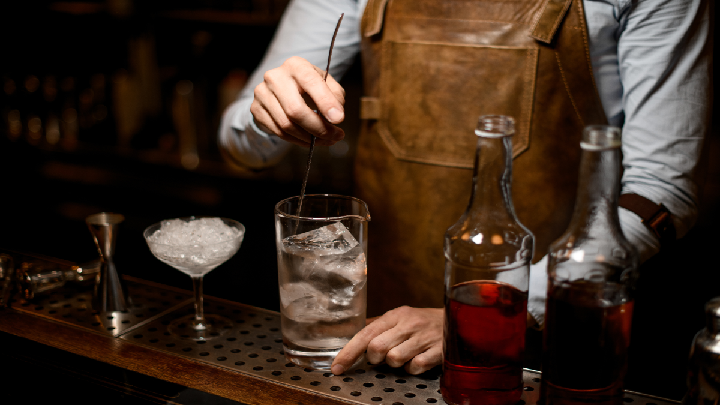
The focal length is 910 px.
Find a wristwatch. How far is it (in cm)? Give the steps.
Location: (651, 216)
Edges: (623, 194), (674, 237)
Span in pixels = sqrt((674 - 623)^2 + (237 - 194)^2) = 67 px
Actual span ≈ 7.7 cm
Distance from the camera = focal length * actual span / span in pixels = 910 * 7.7 / 67 = 104.6 cm
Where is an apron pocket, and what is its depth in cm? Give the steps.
Location: (451, 97)
Edges: (381, 113), (535, 80)
Span in pixels = sqrt((535 - 381)^2 + (113 - 80)^2) = 157 px
Actual span ≈ 21.5 cm
Distance from the camera = focal length * actual span / span in pixels = 910 * 21.5 / 157 = 124.6 cm
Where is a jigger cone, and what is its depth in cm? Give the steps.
Location: (108, 272)
Edges: (103, 212), (111, 311)
Span in pixels = sqrt((111 - 103)^2 + (311 - 212)^2) = 99 px
Actual span ≈ 11.3 cm
Distance from the camera = focal length * actual span / span in pixels = 910 * 11.3 / 99 = 103.9 cm
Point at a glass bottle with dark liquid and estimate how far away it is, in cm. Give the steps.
Location: (590, 285)
Edges: (579, 402), (603, 128)
Span in pixels = sqrt((603 - 579)^2 + (402 - 128)^2) = 275 px
Actual span ≈ 23.2 cm
Distance from the camera = focal length * actual span / span in pixels = 910 * 23.2 / 275 = 76.8 cm
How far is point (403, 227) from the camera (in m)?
1.315
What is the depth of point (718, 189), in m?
1.760
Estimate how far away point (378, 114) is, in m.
1.307
